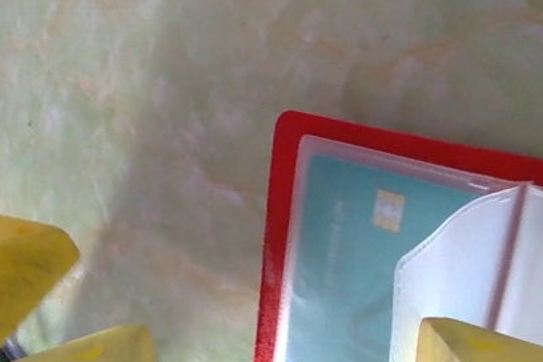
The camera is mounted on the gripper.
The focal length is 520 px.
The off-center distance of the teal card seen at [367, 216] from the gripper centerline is 25 mm right.
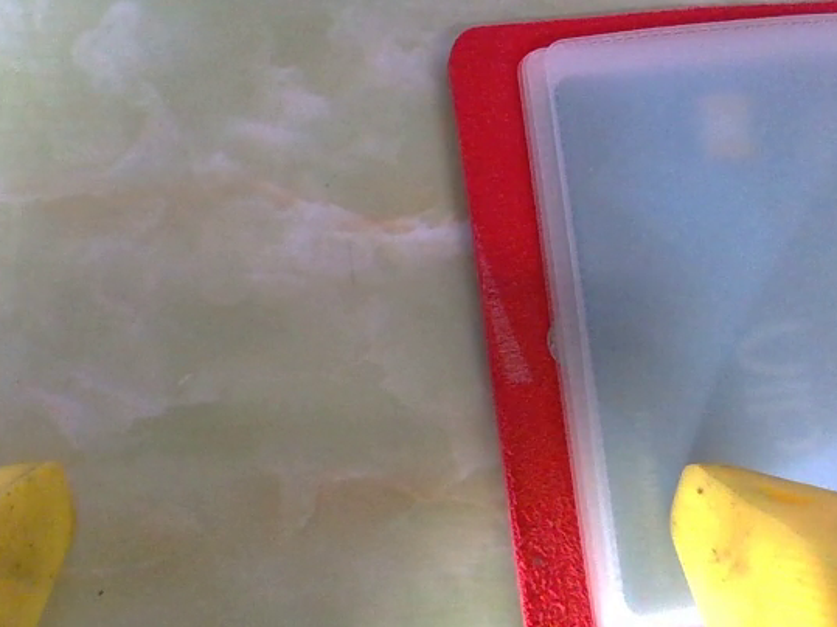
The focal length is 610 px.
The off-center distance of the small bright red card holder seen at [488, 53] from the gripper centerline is 19 mm right.
